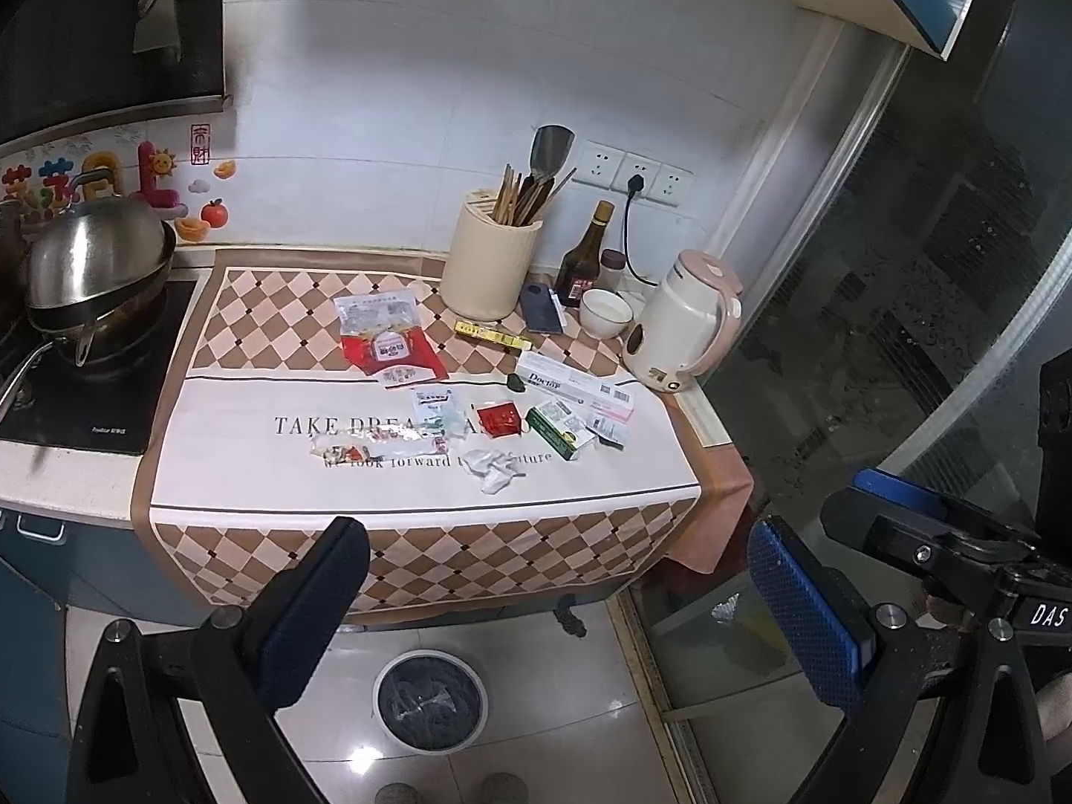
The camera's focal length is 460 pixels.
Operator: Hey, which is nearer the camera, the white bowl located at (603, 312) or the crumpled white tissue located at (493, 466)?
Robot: Pretty sure it's the crumpled white tissue.
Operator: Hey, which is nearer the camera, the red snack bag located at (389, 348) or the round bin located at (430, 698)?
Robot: Pretty sure it's the red snack bag.
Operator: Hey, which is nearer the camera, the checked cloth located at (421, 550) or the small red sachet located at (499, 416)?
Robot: Pretty sure it's the checked cloth.
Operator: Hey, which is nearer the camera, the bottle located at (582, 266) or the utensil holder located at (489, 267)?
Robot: Pretty sure it's the utensil holder.
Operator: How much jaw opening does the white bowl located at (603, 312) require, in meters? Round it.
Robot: About 0.10 meters across.
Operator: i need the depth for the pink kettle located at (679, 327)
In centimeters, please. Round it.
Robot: The camera is 78 centimeters from the pink kettle located at (679, 327).
